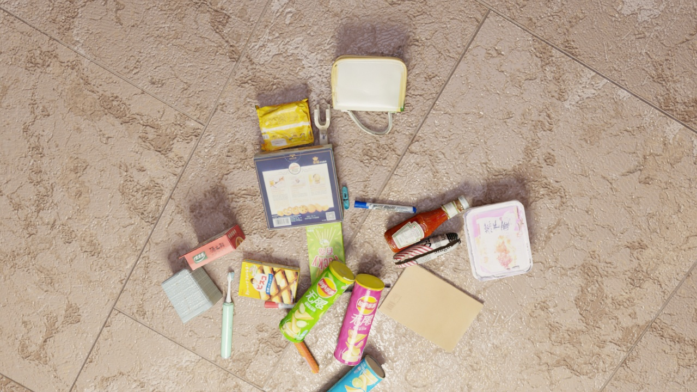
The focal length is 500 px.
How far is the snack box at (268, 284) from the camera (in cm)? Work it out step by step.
Edge pixels: (239, 277), (298, 286)
True size across the line of sight ≈ 14.3 cm
Size in the image = √((298 - 239)² + (286 - 277)²) = 60 px
Distance from the camera = focal length × true size / size in the image = 500 × 14.3 / 60 = 119.2 cm
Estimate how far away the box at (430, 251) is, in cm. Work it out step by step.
Edge pixels: (394, 264), (458, 235)
True size across the line of sight ≈ 16.2 cm
Size in the image = √((458 - 394)² + (264 - 235)²) = 70 px
Distance from the camera = focal length × true size / size in the image = 500 × 16.2 / 70 = 115.7 cm
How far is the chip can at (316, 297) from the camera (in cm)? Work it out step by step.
Edge pixels: (347, 266), (285, 337)
True size across the line of sight ≈ 22.1 cm
Size in the image = √((347 - 285)² + (337 - 266)²) = 94 px
Distance from the camera = focal length × true size / size in the image = 500 × 22.1 / 94 = 117.6 cm
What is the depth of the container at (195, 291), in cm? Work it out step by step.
Edge pixels: (170, 302), (211, 278)
True size across the line of sight ≈ 11.3 cm
Size in the image = √((211 - 170)² + (302 - 278)²) = 48 px
Distance from the camera = focal length × true size / size in the image = 500 × 11.3 / 48 = 117.7 cm
